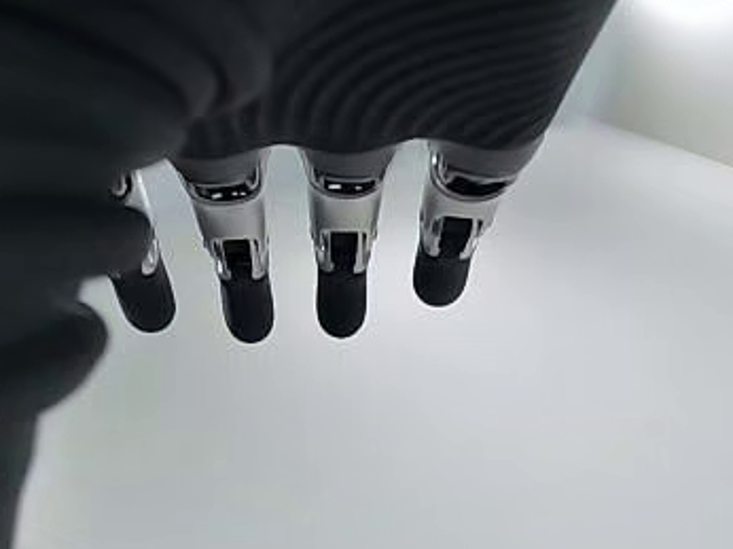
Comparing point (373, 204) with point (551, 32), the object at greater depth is point (373, 204).
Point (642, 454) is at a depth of 76.0 centimeters.
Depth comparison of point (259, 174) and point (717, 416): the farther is point (717, 416).
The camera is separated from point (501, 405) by 78.4 centimeters.
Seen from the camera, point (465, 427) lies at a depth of 75.7 centimeters.
